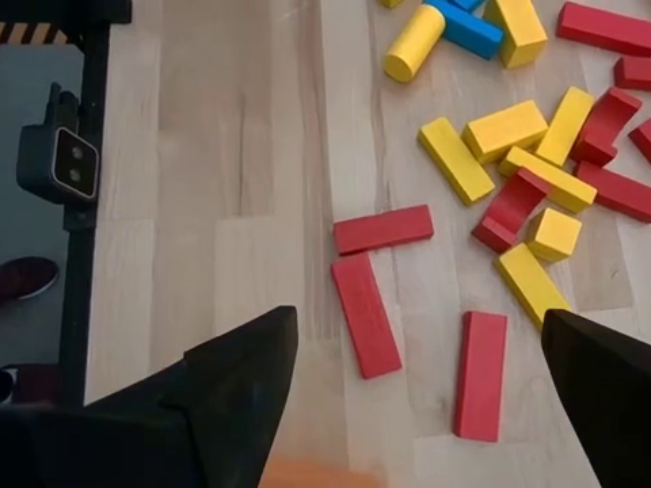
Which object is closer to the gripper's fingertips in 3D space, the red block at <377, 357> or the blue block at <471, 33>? The red block
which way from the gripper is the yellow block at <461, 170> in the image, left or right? Right
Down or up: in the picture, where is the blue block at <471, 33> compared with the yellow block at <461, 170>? Up
